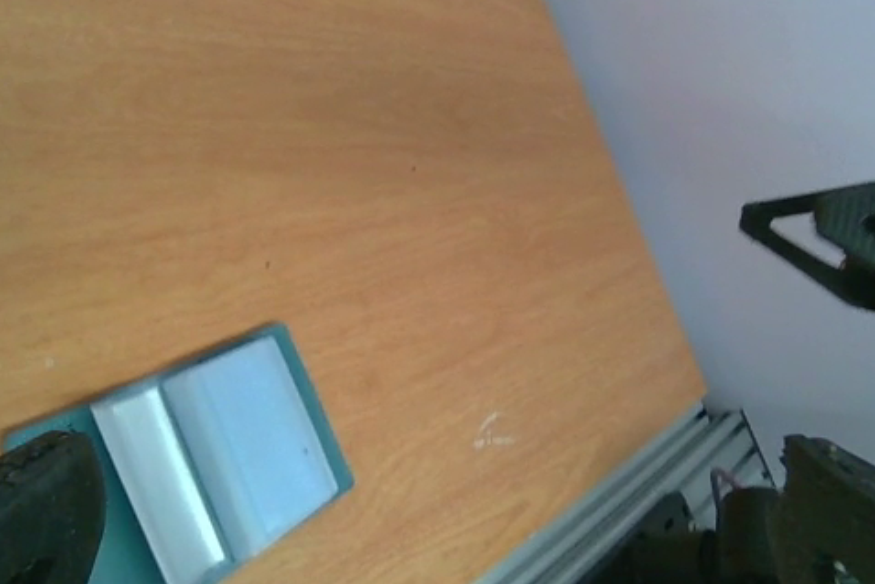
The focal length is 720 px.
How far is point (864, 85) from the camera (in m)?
0.703
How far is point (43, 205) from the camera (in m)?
0.353
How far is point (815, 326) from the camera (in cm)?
75.4
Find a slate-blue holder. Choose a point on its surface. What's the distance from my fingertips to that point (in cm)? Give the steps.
Where the fingertips would meet: at (434, 473), depth ≈ 9.5 cm
Slate-blue holder: at (218, 449), depth ≈ 35.8 cm
Forward = object depth − fingertip depth = 35.8 − 9.5 = 26.3 cm
Right of the fingertips ≈ -10.6 cm
Down from the fingertips ≈ 8.1 cm
Total distance = √(forward² + right² + down²) = √(26.3² + (-10.6)² + 8.1²) = 29.5 cm
